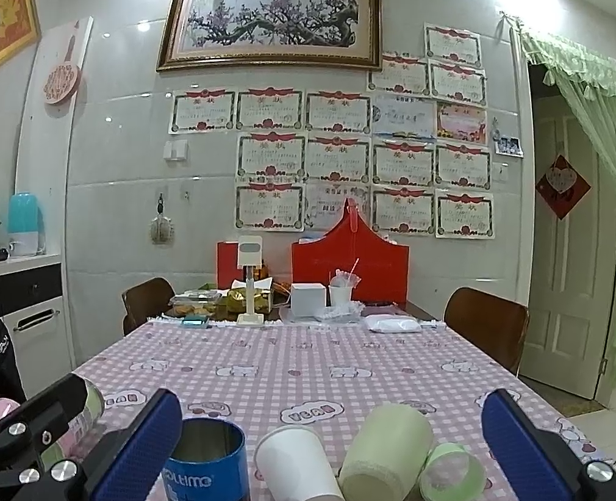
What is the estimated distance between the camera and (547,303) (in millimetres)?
2129

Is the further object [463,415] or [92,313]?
[92,313]

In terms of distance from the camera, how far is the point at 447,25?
145.6 cm

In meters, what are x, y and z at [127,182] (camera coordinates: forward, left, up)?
(1.476, 0.773, 0.305)

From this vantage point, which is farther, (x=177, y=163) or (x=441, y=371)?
(x=177, y=163)

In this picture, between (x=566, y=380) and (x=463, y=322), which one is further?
(x=566, y=380)

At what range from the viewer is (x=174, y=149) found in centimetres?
147.2

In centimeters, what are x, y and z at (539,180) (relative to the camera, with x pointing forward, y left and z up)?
(218.1, -154.8, 51.1)

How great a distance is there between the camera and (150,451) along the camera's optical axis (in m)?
0.09

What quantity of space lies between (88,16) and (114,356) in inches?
68.65

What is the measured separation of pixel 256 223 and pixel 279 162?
10.22 inches

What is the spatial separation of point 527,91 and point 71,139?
2.14 m

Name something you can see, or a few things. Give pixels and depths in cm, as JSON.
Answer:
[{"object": "pale green cup", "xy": [384, 460], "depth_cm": 28.2}, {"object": "small green cup", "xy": [452, 473], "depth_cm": 29.3}, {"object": "white paper cup", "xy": [300, 478], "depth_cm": 27.2}]

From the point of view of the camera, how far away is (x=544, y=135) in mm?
2106

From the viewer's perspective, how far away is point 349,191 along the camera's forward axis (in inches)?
58.90

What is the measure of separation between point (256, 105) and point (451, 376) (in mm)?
1273

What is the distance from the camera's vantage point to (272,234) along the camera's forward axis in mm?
1500

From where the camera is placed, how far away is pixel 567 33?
1458 mm
